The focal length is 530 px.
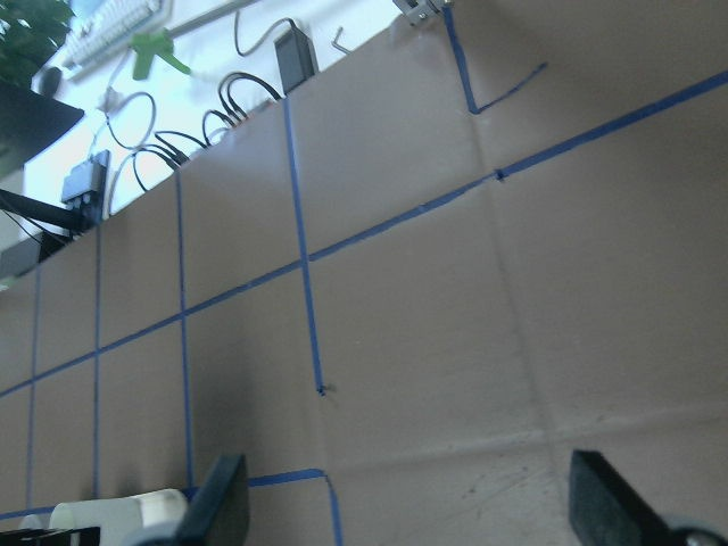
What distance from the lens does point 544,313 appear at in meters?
0.45

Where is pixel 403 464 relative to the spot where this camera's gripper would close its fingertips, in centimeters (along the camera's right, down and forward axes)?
(2.1, 12.8, 34.7)

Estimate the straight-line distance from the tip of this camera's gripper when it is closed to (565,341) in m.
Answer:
0.32

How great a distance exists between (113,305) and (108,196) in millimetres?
313

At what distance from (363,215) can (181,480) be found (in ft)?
1.42

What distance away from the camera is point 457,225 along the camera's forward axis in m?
0.52

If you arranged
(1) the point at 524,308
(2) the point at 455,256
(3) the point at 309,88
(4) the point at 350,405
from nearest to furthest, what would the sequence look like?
(1) the point at 524,308
(2) the point at 455,256
(4) the point at 350,405
(3) the point at 309,88

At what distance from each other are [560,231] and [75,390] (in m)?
0.84

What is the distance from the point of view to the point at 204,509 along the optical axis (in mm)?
115

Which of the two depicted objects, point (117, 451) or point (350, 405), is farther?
point (117, 451)

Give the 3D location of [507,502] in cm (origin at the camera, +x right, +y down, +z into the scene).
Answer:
(11.6, 19.5, 44.2)

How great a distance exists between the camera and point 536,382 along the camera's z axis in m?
0.45

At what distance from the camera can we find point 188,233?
2.581 feet

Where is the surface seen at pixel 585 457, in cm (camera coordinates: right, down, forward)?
(5.6, 4.9, 13.8)

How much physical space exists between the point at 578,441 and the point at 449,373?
0.12 m

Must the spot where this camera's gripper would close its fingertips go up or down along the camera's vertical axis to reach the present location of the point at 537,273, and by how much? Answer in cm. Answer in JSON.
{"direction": "up", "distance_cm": 5.7}

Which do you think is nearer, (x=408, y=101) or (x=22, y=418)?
(x=408, y=101)

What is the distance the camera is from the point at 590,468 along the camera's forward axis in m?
0.13

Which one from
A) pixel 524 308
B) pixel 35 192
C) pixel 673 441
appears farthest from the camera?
pixel 35 192

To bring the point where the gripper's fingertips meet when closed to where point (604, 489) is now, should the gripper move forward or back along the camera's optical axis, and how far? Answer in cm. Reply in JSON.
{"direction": "back", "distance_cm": 3.6}

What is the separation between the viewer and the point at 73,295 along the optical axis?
97.0 centimetres

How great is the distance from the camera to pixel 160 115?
3.388ft

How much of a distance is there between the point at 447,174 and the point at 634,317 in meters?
0.22

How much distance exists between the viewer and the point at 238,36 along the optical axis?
3.044 feet

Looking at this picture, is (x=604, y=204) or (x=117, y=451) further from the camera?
(x=117, y=451)

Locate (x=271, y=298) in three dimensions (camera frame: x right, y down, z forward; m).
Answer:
(-0.123, 0.036, 0.656)

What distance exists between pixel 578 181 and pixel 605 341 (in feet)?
0.46
